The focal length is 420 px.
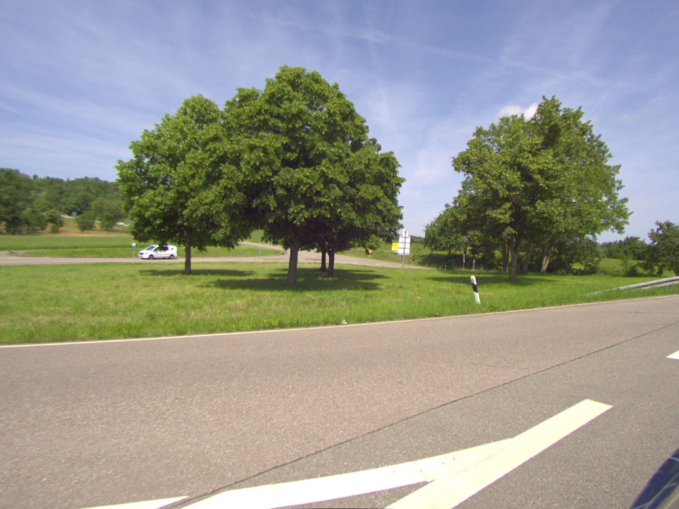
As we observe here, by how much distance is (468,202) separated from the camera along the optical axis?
2674cm

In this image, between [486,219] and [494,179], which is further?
[486,219]

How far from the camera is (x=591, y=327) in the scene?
876cm

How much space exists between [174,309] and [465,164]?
21332 mm

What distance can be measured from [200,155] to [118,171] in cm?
1288

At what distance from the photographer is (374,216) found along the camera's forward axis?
18782 millimetres

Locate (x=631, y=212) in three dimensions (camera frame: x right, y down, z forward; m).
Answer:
(26.92, -3.73, 38.57)

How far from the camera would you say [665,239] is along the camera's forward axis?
181 feet

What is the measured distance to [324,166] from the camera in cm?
1697

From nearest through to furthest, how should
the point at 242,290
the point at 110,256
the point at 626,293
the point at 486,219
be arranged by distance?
the point at 626,293 → the point at 242,290 → the point at 486,219 → the point at 110,256

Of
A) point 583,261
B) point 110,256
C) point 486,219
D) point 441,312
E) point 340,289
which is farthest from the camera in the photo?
point 583,261

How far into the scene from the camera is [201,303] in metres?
13.8

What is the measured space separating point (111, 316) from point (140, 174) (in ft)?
72.5

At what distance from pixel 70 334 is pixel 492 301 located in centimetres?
1011

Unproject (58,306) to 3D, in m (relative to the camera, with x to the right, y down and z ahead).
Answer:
(-8.50, 1.50, 12.87)

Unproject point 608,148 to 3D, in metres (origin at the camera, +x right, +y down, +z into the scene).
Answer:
(25.82, -9.82, 40.01)

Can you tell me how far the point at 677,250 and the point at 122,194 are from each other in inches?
2594

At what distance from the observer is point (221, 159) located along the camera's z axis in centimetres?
1835

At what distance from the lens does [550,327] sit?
8.74 metres

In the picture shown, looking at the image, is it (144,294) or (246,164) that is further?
(144,294)

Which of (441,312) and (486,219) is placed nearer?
(441,312)

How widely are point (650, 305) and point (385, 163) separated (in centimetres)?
1174

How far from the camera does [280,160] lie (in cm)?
1999
